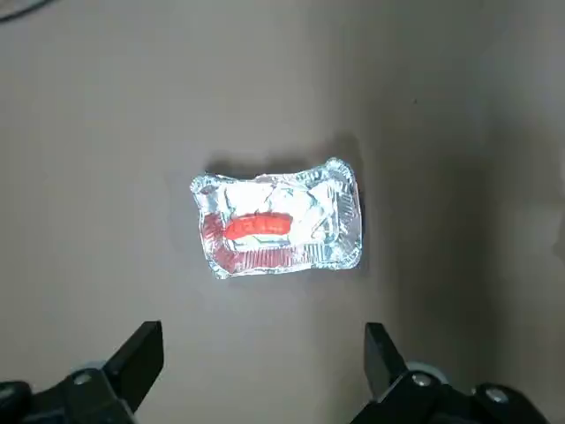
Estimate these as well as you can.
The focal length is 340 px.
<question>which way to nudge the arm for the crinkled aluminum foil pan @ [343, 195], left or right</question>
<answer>Easy: right.</answer>
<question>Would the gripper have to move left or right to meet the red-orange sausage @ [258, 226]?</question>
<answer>Left, no doubt.</answer>
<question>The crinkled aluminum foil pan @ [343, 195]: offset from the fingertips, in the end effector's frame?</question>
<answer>Go 8.7 cm to the right, 3.9 cm up and 33.7 cm forward.</answer>
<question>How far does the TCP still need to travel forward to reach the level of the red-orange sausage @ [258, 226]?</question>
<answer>Close to 35.5 cm.</answer>
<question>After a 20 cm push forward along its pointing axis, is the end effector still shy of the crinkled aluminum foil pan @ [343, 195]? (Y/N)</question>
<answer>Y</answer>
